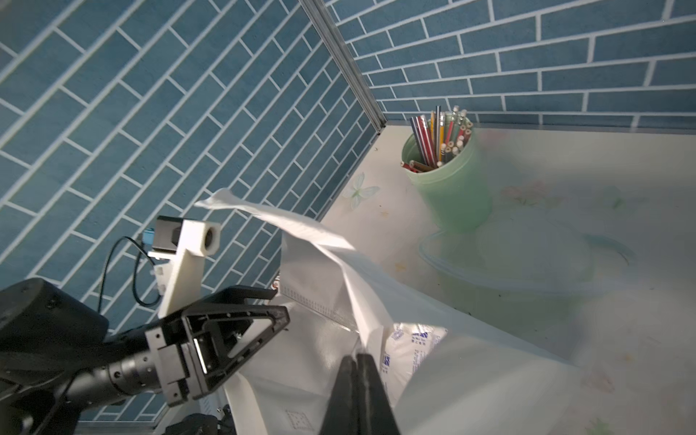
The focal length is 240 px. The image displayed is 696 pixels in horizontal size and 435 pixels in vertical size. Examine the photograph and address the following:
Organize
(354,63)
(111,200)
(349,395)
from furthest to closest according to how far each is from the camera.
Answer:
(354,63)
(111,200)
(349,395)

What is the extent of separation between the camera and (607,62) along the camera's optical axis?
0.345 meters

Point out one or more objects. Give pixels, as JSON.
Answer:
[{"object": "ice pack", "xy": [408, 346]}]

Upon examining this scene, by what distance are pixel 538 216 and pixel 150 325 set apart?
0.499m

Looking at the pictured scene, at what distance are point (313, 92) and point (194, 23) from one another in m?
0.272

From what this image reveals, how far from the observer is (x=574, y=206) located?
1.183 feet

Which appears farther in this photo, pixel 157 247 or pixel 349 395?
pixel 157 247

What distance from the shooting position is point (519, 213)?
1.303 ft

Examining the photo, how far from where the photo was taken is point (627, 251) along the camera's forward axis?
30.5 cm

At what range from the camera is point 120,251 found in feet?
1.611

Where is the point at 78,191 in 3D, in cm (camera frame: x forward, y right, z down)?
(43.2, -48.6, -5.7)

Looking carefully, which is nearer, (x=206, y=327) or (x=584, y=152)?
(x=206, y=327)

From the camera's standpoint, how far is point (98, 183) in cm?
44.5

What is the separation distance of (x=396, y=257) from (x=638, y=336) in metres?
0.318

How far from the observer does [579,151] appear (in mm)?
395

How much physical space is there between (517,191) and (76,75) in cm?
74.8

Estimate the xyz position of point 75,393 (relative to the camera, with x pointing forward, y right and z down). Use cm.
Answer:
(19.7, -22.4, 12.7)

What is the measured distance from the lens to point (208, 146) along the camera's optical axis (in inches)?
21.08
